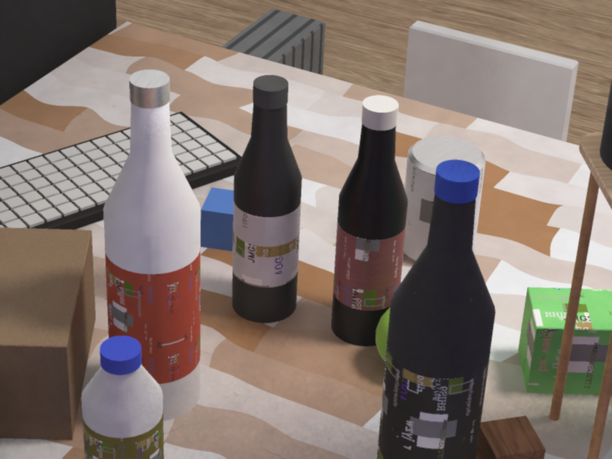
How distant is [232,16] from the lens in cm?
390.5

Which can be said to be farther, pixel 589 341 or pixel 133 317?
pixel 589 341

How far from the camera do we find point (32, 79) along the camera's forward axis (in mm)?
1773

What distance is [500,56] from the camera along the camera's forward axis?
275.7 centimetres

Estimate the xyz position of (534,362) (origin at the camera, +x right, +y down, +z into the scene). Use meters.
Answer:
(0.195, 0.113, 1.275)

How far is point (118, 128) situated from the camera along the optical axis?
1.65 m

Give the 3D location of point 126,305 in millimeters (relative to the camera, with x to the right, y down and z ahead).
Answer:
(-142, 60, 1184)

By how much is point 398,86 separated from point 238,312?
230.1cm

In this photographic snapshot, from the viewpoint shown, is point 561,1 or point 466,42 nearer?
point 466,42

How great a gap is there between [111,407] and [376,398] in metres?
0.28

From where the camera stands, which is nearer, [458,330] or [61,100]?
[458,330]

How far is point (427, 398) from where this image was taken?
1.08m

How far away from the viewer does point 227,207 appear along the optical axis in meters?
1.45

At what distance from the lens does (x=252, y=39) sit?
121.06 inches

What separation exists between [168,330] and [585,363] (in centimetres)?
36.0

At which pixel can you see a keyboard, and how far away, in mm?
(92, 173), 1539 mm

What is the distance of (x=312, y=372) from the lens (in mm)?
1307

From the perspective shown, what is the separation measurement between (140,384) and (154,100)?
20.9 cm
